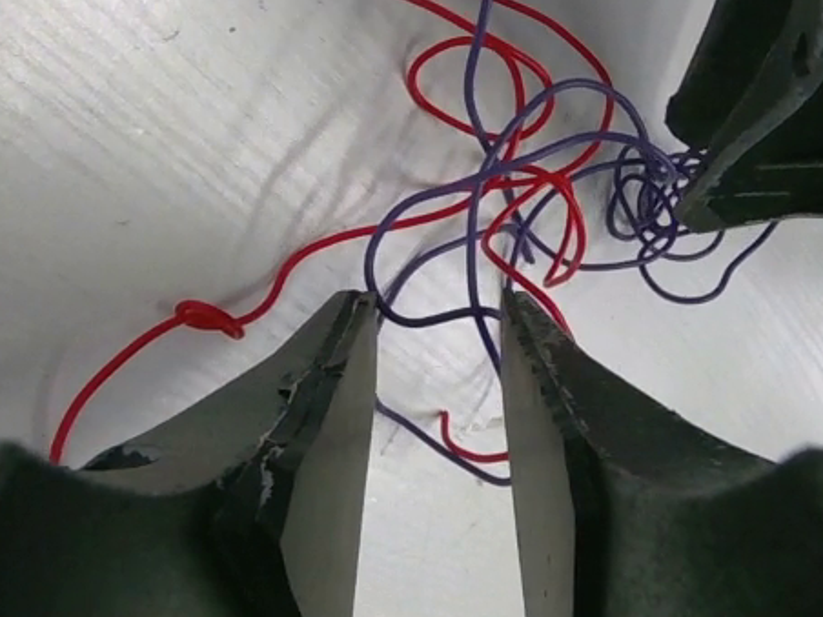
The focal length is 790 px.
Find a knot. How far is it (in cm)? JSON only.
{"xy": [195, 313], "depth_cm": 16.2}
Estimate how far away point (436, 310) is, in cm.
20.6
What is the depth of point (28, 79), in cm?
13.8
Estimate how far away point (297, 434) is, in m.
0.078
